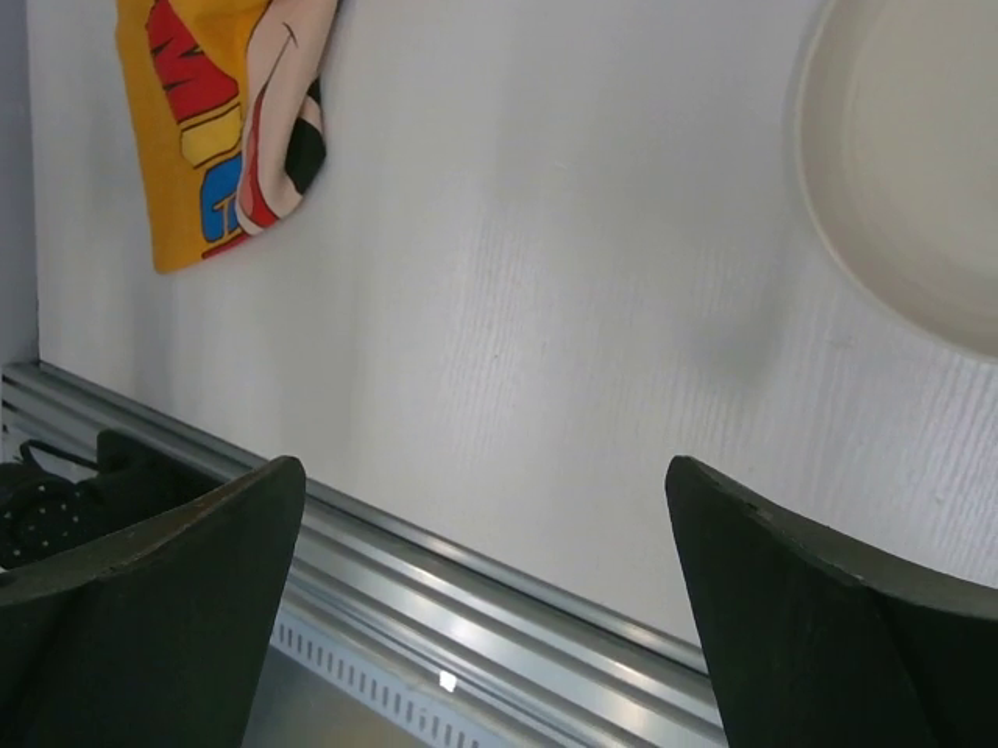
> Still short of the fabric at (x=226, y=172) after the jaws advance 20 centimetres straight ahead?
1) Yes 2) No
1
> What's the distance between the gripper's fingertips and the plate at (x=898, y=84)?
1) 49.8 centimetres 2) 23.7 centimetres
2
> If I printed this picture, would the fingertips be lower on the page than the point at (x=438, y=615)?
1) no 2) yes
1
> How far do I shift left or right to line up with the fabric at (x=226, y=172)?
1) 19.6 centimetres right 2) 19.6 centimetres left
2
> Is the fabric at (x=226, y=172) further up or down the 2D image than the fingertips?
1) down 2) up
2
